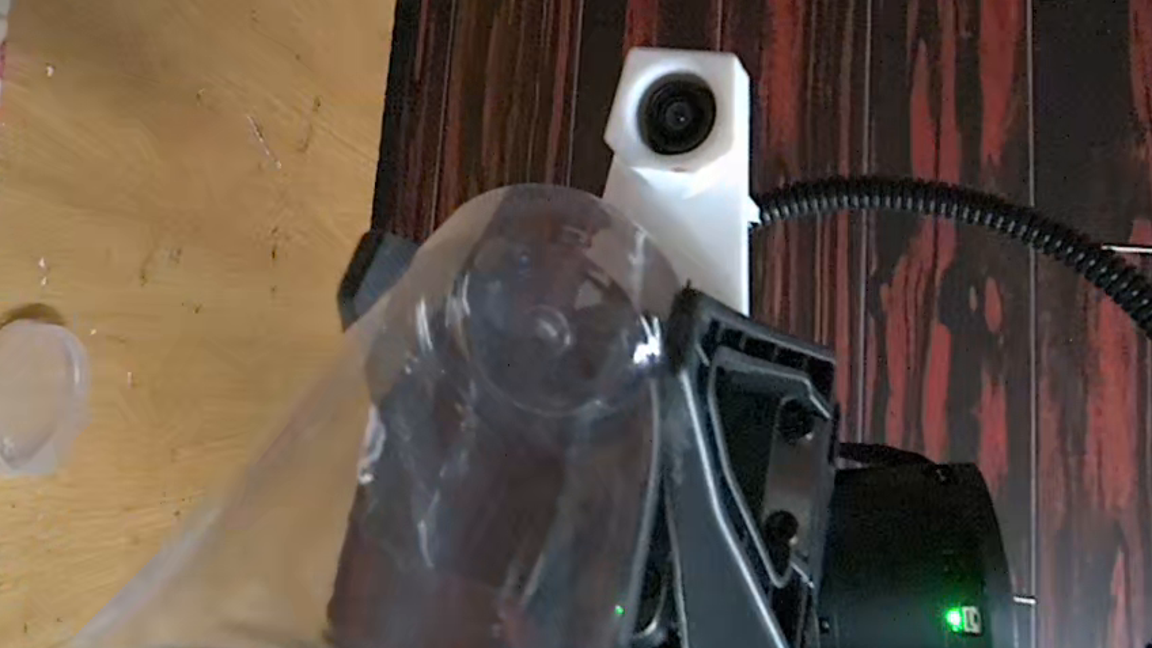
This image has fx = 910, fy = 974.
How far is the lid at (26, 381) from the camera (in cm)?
34.4
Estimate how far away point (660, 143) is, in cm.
24.3
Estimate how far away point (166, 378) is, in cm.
45.6
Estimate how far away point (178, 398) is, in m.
0.470
